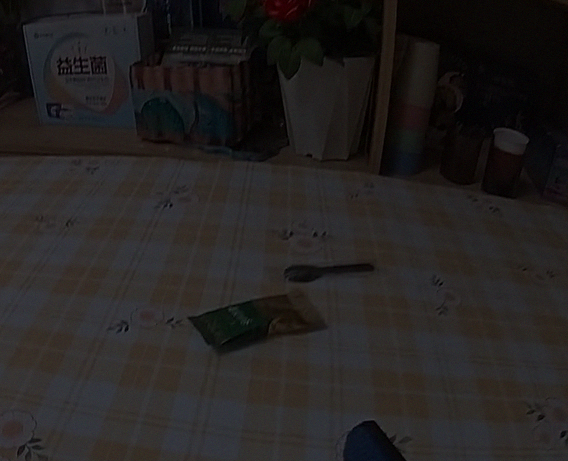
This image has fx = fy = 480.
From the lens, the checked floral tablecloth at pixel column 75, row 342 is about 39.0 cm away.
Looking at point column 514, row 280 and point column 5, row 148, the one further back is point column 5, row 148.
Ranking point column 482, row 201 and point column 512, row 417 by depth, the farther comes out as point column 482, row 201.
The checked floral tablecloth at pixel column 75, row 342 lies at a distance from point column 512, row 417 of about 40.2 cm.
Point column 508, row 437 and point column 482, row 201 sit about 44.6 cm from each other.
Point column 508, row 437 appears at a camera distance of 35.3 cm.
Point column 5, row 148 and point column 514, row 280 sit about 95.4 cm from each other.
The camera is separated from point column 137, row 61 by 85.7 cm.
